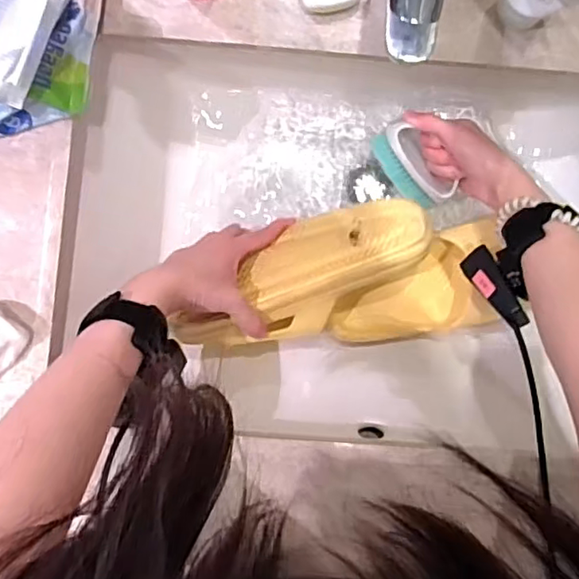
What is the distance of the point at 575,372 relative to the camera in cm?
36.4

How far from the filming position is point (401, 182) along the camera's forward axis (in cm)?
56.8

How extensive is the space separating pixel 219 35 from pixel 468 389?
15.54 inches

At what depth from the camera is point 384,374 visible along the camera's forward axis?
0.573 meters

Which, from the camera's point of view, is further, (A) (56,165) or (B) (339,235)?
(B) (339,235)

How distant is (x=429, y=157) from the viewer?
55.5 cm

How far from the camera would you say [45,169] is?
46.4cm

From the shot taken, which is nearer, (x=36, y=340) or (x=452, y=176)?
(x=36, y=340)

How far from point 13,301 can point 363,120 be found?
1.219 ft

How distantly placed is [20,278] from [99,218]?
0.097 m

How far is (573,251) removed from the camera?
0.394 meters

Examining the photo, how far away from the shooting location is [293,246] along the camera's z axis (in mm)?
548

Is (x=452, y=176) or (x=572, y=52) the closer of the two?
(x=572, y=52)

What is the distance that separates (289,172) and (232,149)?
6.7 cm

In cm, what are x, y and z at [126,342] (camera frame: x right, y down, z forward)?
(-10.8, 3.4, 40.7)

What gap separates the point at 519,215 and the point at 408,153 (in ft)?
0.509

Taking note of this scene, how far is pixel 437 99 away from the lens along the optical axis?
0.571 m

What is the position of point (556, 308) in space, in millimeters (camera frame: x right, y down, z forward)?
(186, 13, 393)

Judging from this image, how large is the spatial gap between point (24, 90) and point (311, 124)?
0.986 ft

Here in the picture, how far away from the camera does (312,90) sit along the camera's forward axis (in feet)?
1.977

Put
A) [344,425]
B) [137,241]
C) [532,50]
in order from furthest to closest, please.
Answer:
[137,241] > [344,425] > [532,50]

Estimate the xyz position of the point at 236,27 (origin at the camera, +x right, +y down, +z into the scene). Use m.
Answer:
(-0.043, -0.211, 0.448)

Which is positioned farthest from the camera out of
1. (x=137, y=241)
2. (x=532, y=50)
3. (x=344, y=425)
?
(x=137, y=241)
